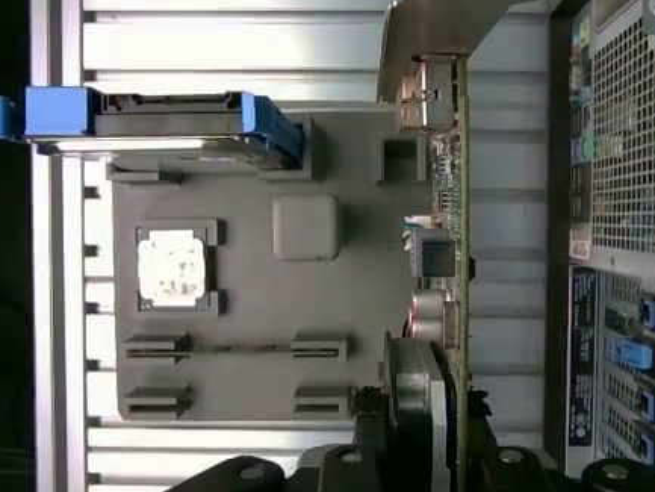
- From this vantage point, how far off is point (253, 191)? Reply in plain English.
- In camera coordinates, point (253, 191) has a depth of 0.406 metres.
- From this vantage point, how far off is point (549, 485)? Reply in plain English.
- In camera coordinates, point (549, 485) has a depth of 0.097 metres.
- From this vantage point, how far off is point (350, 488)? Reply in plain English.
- In camera coordinates, point (350, 488) has a depth of 0.096 metres.
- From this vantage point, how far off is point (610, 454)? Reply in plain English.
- In camera coordinates, point (610, 454) has a depth of 0.344 metres.
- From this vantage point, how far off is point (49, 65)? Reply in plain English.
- In camera coordinates, point (49, 65) has a depth of 0.425 metres.
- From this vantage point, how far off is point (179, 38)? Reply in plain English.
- In camera coordinates, point (179, 38) has a depth of 0.415 metres.
